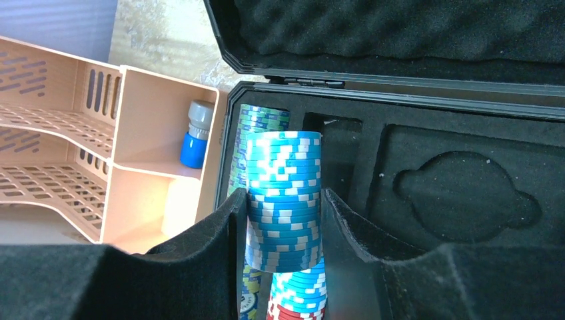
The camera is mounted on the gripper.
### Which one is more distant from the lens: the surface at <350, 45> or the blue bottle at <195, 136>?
blue bottle at <195, 136>

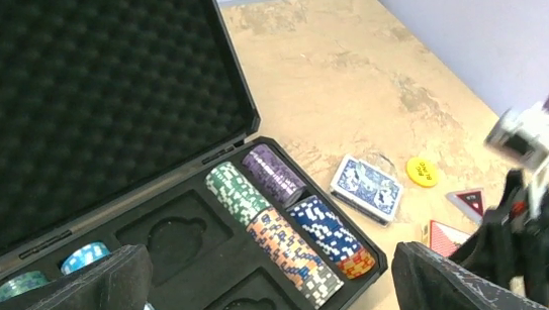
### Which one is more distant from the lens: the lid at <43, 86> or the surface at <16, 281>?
lid at <43, 86>

